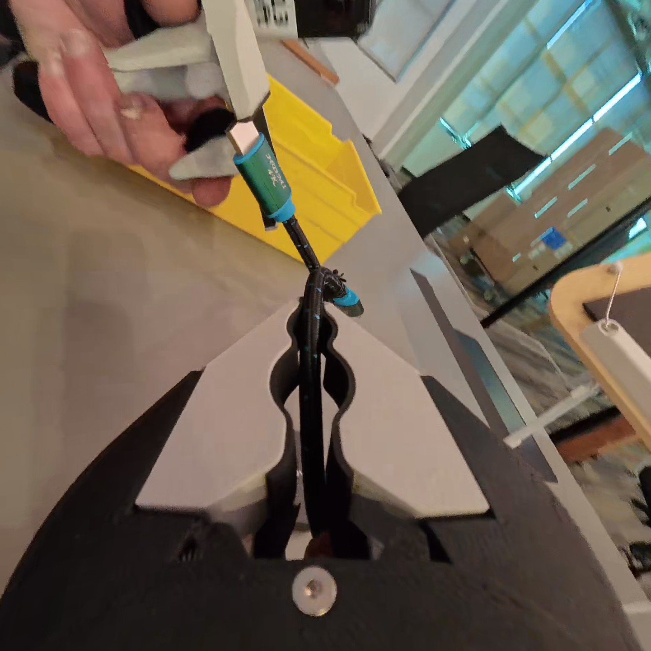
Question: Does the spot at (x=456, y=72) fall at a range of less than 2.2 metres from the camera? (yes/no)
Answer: No.

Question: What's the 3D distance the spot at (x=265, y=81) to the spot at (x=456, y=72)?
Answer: About 5.733 metres apart.

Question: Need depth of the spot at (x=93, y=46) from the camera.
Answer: Estimated at 0.174 metres.

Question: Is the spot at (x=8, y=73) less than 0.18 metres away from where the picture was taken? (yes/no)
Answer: No.

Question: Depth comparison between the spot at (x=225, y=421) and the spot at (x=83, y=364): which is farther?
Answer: The spot at (x=83, y=364) is the farther one.

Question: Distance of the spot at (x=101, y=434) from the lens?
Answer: Close to 0.181 metres.

